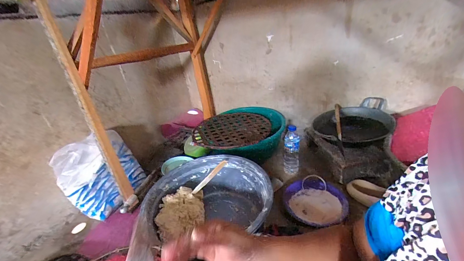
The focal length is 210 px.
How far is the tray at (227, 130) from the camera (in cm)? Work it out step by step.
Edges: (191, 134), (271, 127)
Physical size ≈ 41.4 cm
Apparent size = √((271 − 191)² + (134 − 127)²) = 80 px
Depth = focal length × physical size / apparent size = 210 × 41.4 / 80 = 108.7 cm
